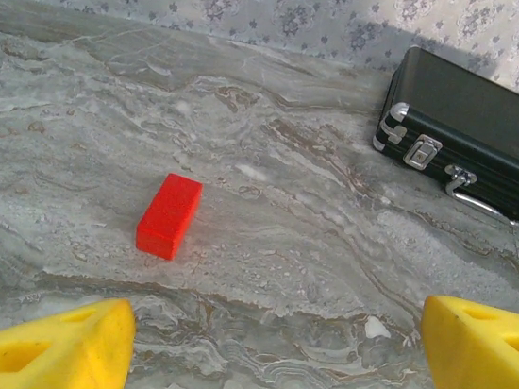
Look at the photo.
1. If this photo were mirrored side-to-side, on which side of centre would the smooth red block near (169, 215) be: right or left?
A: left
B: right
B
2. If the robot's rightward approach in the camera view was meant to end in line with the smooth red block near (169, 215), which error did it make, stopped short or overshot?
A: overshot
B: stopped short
A
